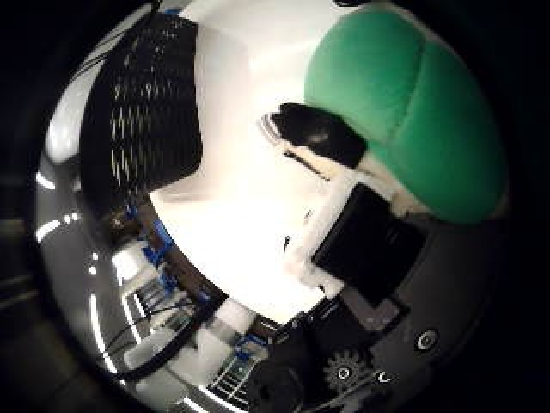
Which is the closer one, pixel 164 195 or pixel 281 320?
pixel 281 320

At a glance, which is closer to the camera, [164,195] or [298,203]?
[298,203]

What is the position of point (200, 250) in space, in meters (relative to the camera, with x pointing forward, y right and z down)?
(0.250, -0.156, 0.101)

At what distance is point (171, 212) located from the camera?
262 millimetres

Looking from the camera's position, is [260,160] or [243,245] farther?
[243,245]

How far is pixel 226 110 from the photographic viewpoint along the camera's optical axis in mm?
111

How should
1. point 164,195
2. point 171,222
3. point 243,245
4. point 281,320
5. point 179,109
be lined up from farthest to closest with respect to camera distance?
point 171,222 > point 164,195 > point 281,320 > point 243,245 > point 179,109

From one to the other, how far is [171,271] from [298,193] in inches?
254.73

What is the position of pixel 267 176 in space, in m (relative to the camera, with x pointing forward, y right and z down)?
(0.118, -0.005, -0.025)

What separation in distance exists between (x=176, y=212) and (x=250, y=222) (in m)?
0.210

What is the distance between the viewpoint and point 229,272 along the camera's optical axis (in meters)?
0.224

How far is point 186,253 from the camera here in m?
0.310

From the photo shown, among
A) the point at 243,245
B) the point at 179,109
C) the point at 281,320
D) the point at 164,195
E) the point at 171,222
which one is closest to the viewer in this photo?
the point at 179,109

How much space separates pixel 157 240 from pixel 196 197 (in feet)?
17.422

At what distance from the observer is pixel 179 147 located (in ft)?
0.379

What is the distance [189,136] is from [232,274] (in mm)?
233

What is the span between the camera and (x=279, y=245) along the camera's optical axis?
5.57 inches

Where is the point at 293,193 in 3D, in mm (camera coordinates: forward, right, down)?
(113, 18, -9)

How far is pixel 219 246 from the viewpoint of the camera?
0.668 ft

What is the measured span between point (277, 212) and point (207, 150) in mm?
113

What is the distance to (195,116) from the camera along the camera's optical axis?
0.411 ft

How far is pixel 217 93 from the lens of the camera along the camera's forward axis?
0.352 feet

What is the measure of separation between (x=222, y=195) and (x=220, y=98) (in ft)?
0.366
